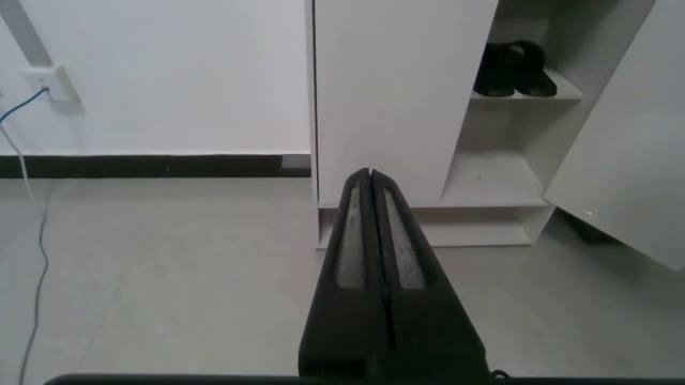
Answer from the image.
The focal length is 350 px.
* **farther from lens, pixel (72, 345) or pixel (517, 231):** Pixel (517, 231)
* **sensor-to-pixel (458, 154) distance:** 34 inches
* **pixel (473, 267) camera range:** 32 inches
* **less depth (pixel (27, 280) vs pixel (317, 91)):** Pixel (317, 91)
